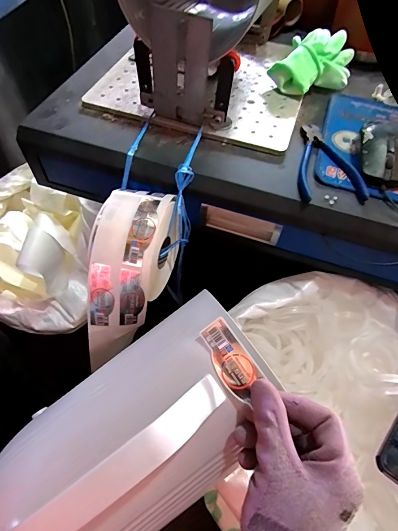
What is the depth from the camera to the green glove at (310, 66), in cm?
50.3
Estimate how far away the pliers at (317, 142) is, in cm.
41.2
